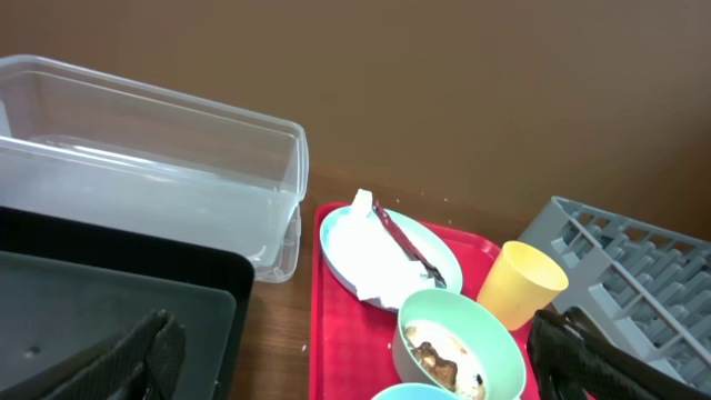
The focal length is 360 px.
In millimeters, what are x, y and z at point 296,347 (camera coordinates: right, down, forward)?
(-53, 128, 315)

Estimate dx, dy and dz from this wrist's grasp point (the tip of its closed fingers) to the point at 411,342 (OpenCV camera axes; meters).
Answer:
(0.051, 0.095, 0.232)

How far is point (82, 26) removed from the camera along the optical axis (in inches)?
19.26

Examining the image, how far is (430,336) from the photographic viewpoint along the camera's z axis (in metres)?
0.353

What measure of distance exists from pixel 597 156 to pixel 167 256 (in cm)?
73.8

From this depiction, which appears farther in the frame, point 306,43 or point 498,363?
point 306,43

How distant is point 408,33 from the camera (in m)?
0.537

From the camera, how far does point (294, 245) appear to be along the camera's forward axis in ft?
1.368

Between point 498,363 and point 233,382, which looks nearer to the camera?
point 233,382

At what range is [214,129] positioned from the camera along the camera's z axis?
452mm

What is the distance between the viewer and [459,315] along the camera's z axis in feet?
1.195

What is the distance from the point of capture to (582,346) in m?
0.073

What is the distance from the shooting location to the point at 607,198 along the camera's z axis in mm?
739

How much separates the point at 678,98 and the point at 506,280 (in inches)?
21.71

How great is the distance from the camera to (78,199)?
30.3 cm

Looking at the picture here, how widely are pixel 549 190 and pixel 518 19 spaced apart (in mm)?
337

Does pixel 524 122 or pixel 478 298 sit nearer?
pixel 478 298

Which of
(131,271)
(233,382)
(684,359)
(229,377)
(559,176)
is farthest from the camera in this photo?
(559,176)

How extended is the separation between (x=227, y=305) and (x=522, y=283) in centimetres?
29.5

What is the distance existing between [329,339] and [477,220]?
0.406 meters

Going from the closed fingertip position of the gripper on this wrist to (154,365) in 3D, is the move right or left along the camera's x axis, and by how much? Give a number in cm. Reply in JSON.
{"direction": "left", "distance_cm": 4.6}

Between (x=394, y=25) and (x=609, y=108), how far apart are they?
0.417 meters

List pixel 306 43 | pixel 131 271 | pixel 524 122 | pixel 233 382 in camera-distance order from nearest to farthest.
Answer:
pixel 233 382, pixel 131 271, pixel 306 43, pixel 524 122

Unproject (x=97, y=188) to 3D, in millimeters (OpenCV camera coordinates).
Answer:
(-214, -11, 295)

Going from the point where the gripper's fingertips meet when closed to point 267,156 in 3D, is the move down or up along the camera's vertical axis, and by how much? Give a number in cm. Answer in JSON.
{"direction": "up", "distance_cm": 9.4}

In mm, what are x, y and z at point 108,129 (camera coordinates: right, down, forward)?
(-302, -87, 435)

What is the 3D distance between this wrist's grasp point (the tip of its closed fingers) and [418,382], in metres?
0.221
